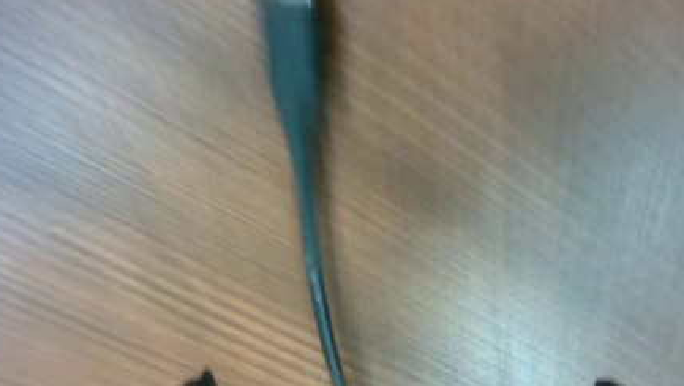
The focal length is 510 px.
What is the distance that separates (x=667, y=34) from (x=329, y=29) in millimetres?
64

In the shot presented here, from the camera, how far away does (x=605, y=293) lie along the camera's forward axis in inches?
4.82

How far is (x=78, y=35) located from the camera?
0.350ft

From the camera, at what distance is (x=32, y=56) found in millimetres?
110

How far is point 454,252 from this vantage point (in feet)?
0.40

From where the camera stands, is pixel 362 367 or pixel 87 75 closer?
pixel 87 75

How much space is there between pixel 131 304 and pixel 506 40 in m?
0.11

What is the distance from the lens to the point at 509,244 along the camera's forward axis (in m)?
0.12

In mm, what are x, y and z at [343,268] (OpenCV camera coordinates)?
(1, 19, 128)

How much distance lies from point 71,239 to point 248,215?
0.04m

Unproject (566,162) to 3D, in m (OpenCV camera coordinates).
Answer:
(0.049, -0.007, 0.106)

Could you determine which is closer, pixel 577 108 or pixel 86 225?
pixel 577 108

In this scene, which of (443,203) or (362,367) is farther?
(362,367)

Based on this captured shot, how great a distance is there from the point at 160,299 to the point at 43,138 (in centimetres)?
4.8

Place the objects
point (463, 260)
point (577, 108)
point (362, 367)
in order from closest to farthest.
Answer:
point (577, 108) < point (463, 260) < point (362, 367)

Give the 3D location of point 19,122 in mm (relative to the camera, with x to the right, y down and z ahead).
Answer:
(-68, -15, 118)

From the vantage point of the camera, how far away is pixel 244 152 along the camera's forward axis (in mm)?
115

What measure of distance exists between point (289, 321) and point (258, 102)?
0.06 m

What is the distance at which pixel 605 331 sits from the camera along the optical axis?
0.422 feet

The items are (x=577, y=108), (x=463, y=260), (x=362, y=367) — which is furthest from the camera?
(x=362, y=367)

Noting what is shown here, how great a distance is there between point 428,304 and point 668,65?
0.253 feet

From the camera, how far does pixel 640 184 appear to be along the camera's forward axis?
0.350ft

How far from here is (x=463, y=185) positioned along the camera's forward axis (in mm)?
112
